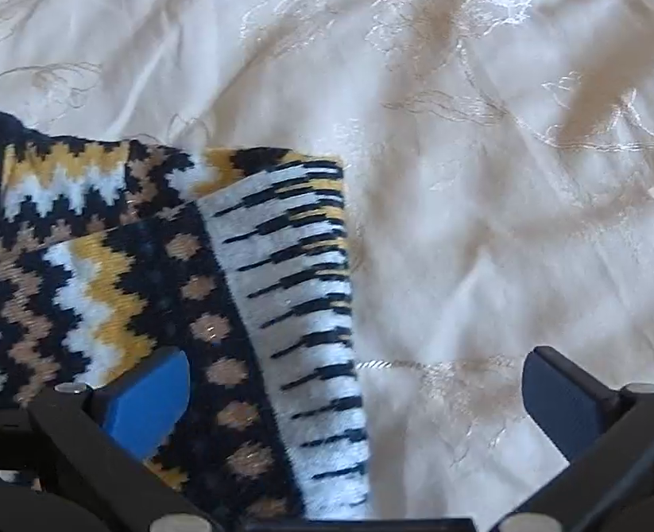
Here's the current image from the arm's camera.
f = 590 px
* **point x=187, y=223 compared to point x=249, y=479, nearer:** point x=249, y=479
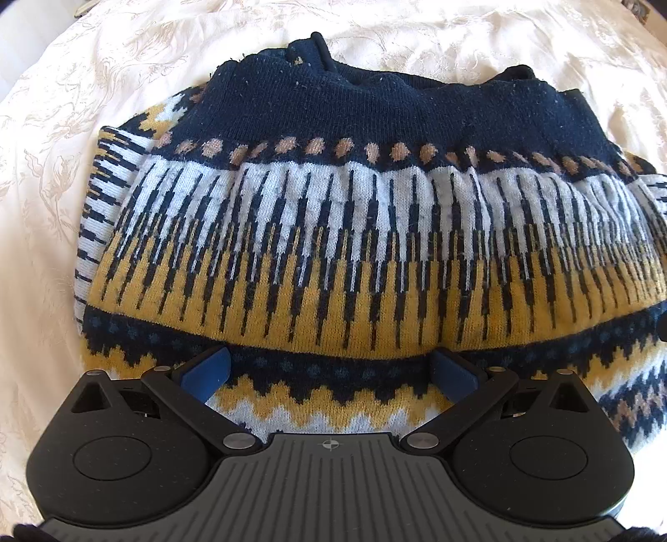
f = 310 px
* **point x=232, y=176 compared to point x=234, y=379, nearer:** point x=234, y=379
